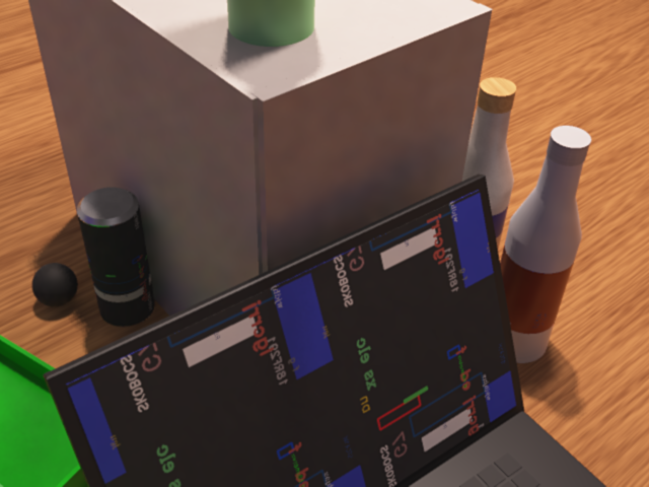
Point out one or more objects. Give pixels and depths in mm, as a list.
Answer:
- ball [55, 284]: 755 mm
- bottle [544, 245]: 654 mm
- can [117, 256]: 701 mm

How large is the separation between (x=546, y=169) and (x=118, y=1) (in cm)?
34.9

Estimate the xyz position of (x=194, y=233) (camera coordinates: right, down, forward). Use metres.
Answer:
(-0.105, -0.008, 0.643)

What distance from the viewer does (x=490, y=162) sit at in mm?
697

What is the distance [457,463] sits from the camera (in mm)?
649

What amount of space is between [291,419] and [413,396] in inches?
4.29

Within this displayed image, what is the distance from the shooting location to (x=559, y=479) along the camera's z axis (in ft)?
2.102

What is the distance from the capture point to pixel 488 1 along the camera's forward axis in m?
1.332

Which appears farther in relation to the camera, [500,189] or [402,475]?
[500,189]

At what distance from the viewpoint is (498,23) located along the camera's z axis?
4.170ft

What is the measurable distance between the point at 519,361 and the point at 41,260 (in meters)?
0.494

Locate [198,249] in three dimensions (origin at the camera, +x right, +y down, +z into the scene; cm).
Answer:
(-10.3, 0.5, 64.9)

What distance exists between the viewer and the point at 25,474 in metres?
0.640

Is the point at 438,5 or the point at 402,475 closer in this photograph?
the point at 438,5

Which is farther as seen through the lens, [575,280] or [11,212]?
[11,212]

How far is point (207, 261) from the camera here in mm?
645

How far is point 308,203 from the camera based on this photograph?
563 millimetres

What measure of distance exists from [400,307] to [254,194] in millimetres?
144
